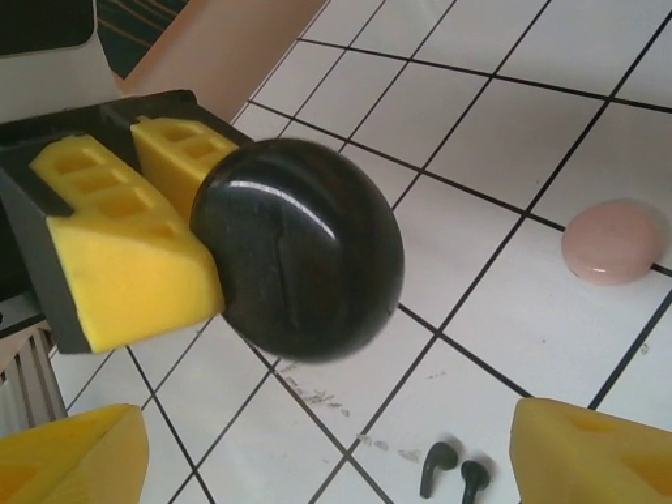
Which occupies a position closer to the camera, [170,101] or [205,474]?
[170,101]

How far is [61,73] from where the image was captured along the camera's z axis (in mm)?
148

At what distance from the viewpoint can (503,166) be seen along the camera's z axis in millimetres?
381

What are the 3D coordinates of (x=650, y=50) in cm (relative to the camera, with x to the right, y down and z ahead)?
(21.7, -13.9, 35.8)

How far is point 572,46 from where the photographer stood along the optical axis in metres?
0.396

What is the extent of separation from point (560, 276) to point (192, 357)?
1.046ft

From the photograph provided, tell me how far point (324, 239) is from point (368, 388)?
0.280 meters

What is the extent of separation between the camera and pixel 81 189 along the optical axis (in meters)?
0.118

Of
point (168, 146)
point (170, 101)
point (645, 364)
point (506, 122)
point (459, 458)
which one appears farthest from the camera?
point (506, 122)

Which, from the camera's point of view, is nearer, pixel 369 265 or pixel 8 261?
pixel 369 265

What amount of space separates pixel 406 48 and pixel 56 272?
466 millimetres

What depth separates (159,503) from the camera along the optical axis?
16.15 inches

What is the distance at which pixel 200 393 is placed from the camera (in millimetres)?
443

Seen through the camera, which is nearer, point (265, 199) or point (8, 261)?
point (265, 199)

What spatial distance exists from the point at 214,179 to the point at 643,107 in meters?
0.338

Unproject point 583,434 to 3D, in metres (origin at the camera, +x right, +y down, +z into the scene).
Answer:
(0.036, 0.027, 0.077)

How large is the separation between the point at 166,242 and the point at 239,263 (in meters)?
0.016

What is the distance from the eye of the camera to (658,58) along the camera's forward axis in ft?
1.153

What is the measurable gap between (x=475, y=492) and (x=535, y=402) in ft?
0.747

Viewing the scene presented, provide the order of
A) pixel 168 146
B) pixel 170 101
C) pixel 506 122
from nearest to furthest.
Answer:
pixel 168 146, pixel 170 101, pixel 506 122

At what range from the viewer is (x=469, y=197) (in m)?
0.384

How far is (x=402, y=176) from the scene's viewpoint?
0.432 m

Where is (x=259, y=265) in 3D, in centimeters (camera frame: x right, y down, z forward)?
(-1.5, 0.3, 10.2)
